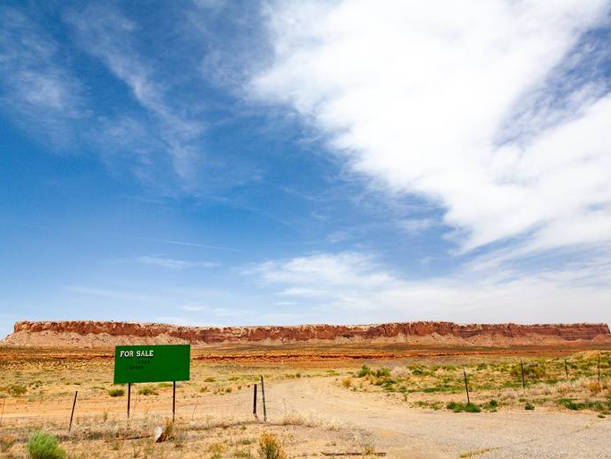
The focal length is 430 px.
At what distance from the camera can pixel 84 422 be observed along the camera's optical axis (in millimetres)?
17351

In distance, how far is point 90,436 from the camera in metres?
14.3

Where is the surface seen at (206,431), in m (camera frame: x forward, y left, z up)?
(15.09, 3.48, -7.16)

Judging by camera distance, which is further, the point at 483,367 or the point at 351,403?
the point at 483,367

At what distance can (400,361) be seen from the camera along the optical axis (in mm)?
63457

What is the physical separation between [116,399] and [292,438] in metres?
18.3

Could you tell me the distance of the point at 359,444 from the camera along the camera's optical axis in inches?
489

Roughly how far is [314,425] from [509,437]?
678 centimetres

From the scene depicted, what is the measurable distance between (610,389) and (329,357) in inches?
2240

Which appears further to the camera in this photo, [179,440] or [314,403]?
[314,403]

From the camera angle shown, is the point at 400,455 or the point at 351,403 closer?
the point at 400,455

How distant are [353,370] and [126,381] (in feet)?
119

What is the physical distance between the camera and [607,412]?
51.1 ft

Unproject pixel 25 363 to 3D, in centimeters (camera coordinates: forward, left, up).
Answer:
(5685, 3700, -1779)

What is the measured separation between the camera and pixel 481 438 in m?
12.5

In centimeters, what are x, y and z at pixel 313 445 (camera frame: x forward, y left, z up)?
(1254, -26, -637)

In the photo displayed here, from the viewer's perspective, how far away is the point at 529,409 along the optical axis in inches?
701

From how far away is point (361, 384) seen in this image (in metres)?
33.1

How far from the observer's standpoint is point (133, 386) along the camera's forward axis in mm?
34290

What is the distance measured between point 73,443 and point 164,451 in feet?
11.1

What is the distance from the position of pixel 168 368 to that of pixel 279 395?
12.6m

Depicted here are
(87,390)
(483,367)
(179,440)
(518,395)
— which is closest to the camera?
(179,440)

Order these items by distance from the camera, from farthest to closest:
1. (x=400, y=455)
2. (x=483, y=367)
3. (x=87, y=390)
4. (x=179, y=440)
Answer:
(x=483, y=367), (x=87, y=390), (x=179, y=440), (x=400, y=455)
